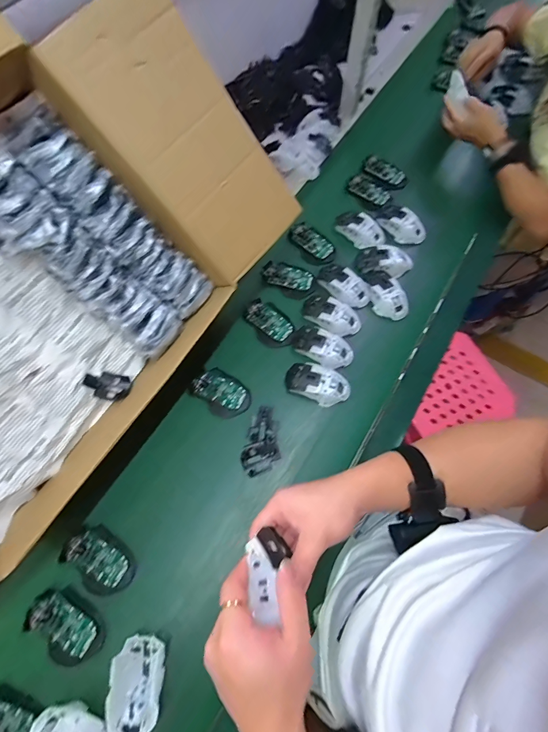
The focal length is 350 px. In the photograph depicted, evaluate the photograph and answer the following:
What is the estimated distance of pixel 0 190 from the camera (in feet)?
1.32

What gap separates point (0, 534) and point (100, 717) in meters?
0.27

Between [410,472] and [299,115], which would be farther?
[299,115]

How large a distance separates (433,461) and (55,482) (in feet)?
1.66

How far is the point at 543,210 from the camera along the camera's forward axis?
2.473 ft

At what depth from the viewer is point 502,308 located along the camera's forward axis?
139.5 centimetres

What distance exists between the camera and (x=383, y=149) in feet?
4.33

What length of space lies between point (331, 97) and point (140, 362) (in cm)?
88.5

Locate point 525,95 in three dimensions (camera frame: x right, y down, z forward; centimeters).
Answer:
(64.4, -69.1, 88.7)

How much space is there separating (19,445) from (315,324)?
1.672 ft

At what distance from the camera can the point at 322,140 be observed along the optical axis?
2.752 ft

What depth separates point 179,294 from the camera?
549 mm

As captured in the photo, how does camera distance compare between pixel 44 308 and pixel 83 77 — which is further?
pixel 44 308

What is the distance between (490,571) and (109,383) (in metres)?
0.52

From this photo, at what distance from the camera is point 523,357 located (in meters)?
1.47

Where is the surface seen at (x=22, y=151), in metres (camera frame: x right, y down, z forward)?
(-0.298, -0.254, 0.410)

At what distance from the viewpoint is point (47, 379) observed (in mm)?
496

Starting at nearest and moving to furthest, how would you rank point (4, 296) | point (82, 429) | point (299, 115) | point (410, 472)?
point (410, 472), point (4, 296), point (82, 429), point (299, 115)

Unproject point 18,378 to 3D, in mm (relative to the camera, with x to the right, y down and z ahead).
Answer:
(-349, 17, 474)

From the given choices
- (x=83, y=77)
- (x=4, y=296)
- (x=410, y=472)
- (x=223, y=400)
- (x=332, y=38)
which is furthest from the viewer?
(x=332, y=38)

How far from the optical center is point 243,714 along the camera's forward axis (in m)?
0.27

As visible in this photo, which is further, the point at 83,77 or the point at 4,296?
the point at 4,296

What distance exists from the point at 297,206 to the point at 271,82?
564 mm
